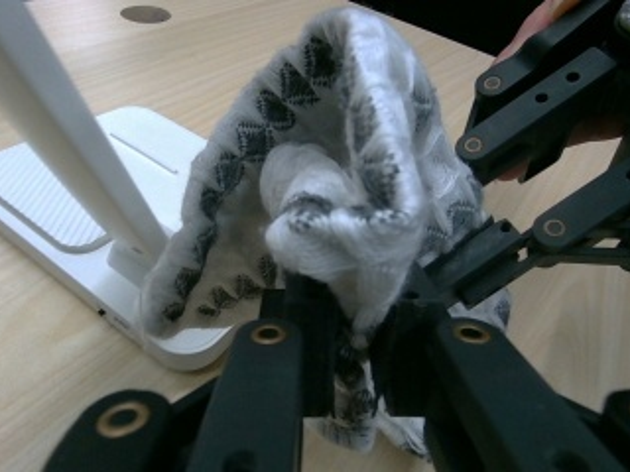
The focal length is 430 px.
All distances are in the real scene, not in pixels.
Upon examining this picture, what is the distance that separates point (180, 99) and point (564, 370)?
0.309 metres

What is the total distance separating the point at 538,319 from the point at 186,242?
0.661 feet

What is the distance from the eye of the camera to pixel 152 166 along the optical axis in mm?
243

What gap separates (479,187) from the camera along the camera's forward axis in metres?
0.121

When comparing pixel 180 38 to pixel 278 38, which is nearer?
pixel 180 38

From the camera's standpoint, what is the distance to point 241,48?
0.413 meters

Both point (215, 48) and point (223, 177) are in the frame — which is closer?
point (223, 177)

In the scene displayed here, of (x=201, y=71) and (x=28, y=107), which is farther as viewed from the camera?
(x=201, y=71)

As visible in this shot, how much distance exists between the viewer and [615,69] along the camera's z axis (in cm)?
12.4

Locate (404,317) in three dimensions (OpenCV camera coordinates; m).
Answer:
(0.015, 0.014, 0.073)

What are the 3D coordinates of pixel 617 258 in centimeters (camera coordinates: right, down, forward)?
(7.9, 0.6, 11.2)

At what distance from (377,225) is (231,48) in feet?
1.309

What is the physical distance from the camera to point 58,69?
92mm

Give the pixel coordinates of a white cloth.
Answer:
(335, 166)

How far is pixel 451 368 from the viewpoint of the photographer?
2.42 inches

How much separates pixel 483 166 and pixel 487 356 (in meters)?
0.084

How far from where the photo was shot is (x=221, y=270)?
0.364ft

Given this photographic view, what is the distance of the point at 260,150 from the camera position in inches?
3.44
